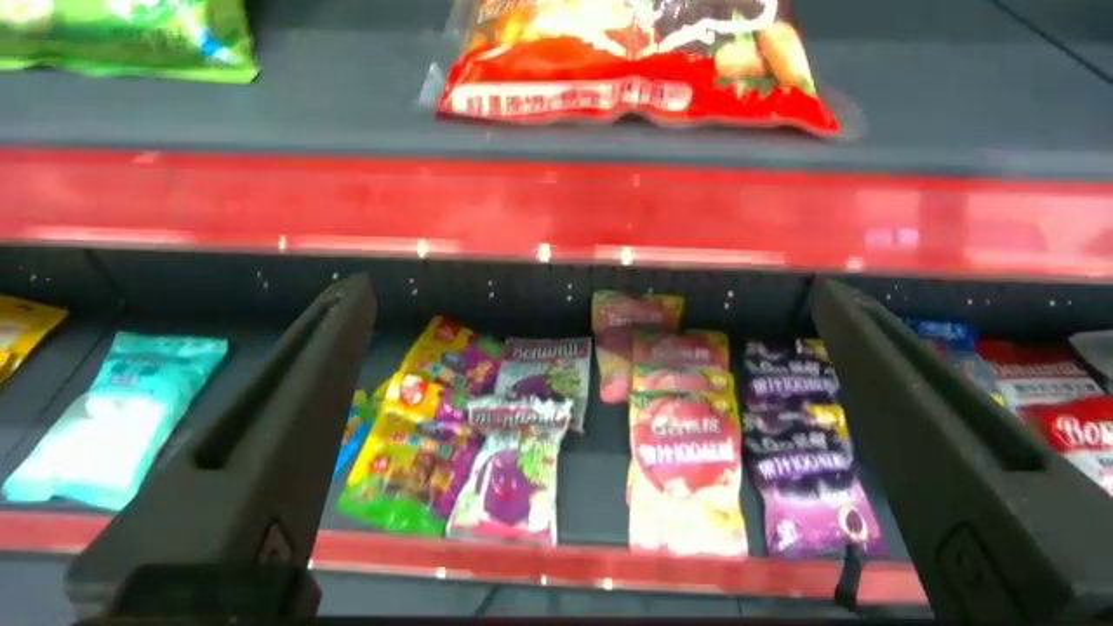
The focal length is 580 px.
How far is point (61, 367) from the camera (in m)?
0.64
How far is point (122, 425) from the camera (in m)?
0.57
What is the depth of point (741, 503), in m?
0.57
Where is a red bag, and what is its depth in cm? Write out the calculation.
Location: (682, 61)
Opposite edges: (463, 54), (809, 68)
Apparent size = √((809 − 463)² + (68 − 54)²) = 346 px
Real size ≈ 15.2 cm
Distance from the camera = focal length × real size / apparent size = 580 × 15.2 / 346 = 25.5 cm
